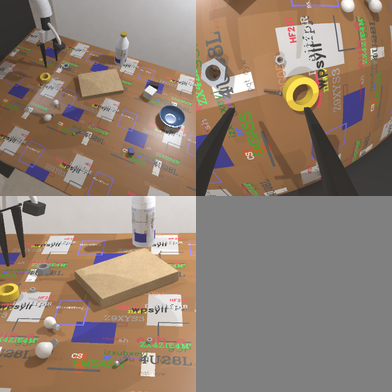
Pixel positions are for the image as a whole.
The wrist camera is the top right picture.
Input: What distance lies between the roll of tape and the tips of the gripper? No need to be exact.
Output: About 9 centimetres.
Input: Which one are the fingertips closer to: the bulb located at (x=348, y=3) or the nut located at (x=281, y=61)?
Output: the nut
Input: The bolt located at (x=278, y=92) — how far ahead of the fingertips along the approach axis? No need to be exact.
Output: Roughly 6 centimetres.
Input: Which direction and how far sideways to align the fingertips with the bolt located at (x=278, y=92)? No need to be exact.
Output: 1 centimetre to the right, approximately.
